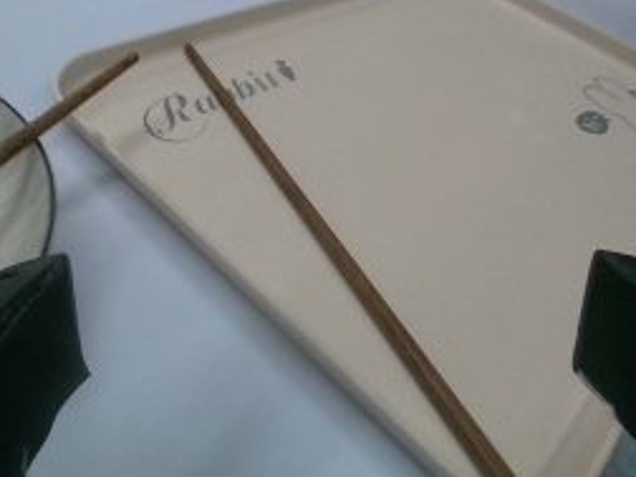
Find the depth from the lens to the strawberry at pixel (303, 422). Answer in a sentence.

I'd need a view that shows the strawberry, and this one doesn't.

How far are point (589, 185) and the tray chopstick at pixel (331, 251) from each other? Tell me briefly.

Somewhere around 16.1 centimetres.

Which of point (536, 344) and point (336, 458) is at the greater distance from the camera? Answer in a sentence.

Point (536, 344) is further.

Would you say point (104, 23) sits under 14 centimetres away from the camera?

No

